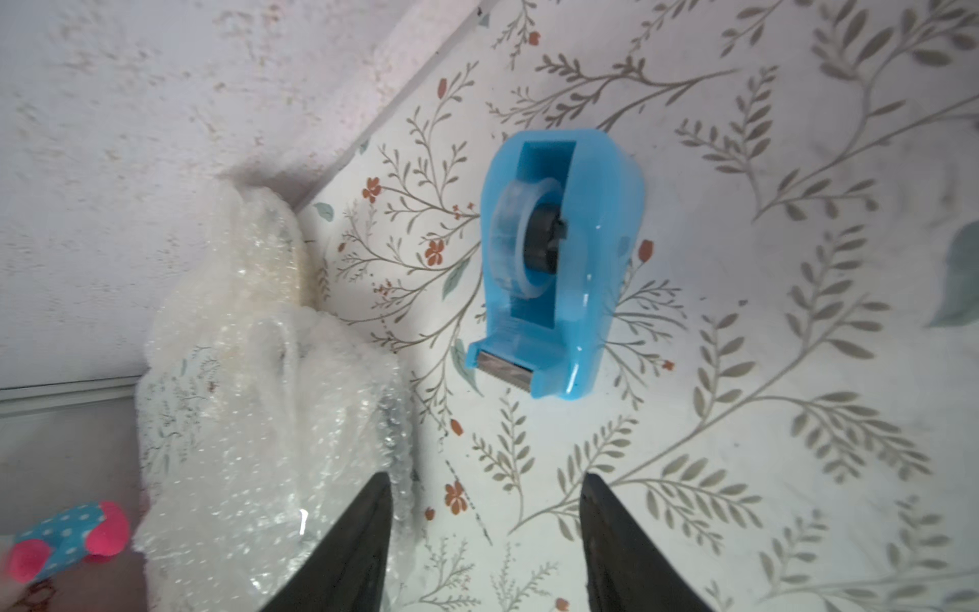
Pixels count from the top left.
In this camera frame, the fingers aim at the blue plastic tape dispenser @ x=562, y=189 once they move up.
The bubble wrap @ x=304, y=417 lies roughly 128 mm from the fingertips.
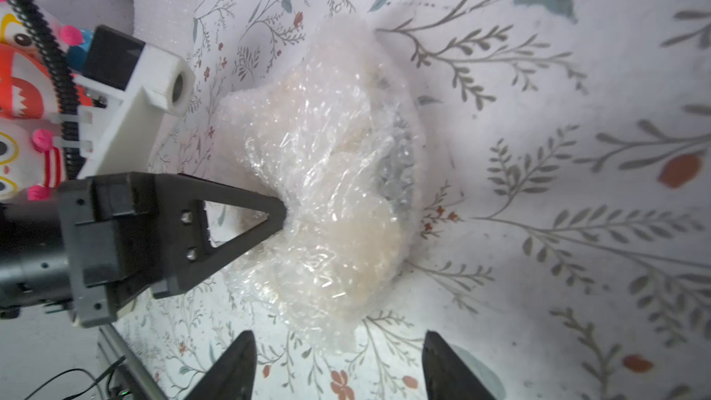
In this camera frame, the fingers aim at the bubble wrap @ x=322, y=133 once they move up.
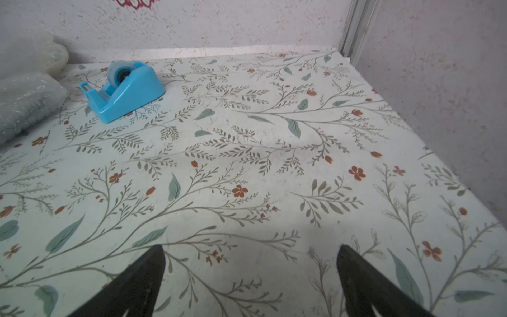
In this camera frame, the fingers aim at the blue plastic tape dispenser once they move up.
